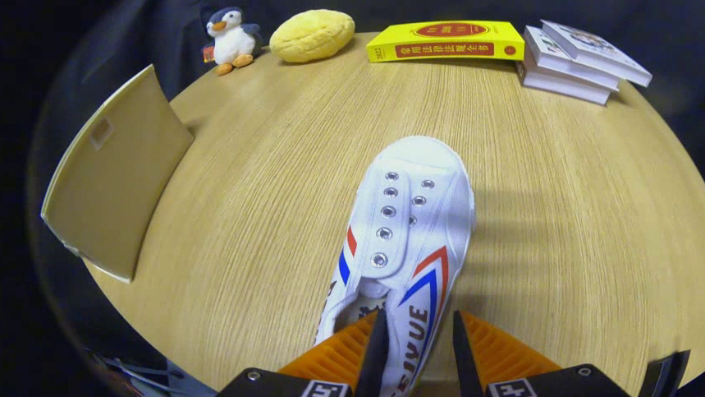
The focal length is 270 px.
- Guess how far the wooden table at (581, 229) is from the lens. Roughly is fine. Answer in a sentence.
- The estimated depth of the wooden table at (581, 229) from the camera is 18 centimeters.
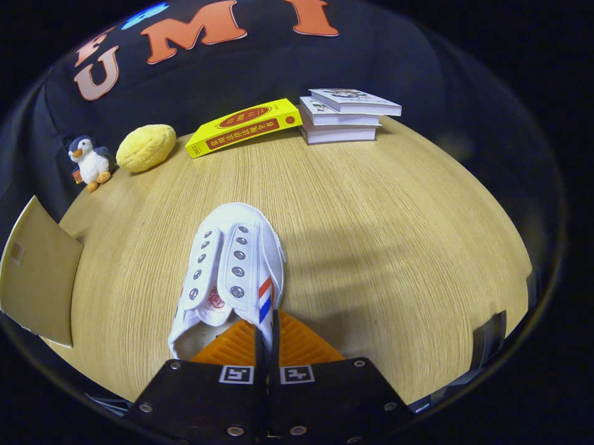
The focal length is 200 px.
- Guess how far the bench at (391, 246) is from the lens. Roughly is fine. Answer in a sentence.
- The estimated depth of the bench at (391, 246) from the camera is 22 centimeters.
